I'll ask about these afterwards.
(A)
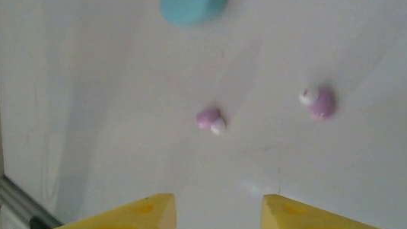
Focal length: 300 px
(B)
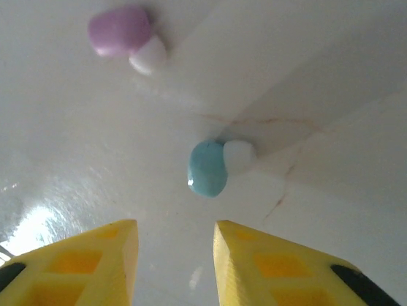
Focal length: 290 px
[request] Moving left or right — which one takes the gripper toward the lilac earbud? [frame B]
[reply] left
